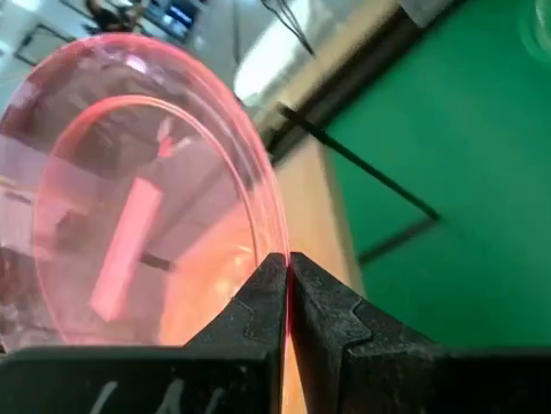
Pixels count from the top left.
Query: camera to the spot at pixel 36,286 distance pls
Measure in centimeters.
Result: roughly 15.4 centimeters
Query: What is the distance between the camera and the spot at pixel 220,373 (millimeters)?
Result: roughly 33 millimeters
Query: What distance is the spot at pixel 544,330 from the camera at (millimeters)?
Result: roughly 236 millimeters
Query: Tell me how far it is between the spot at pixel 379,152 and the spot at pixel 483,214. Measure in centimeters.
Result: roughly 13.9 centimeters
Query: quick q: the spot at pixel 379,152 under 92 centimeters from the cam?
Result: yes
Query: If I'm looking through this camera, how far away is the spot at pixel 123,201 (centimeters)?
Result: roughly 15.4 centimeters
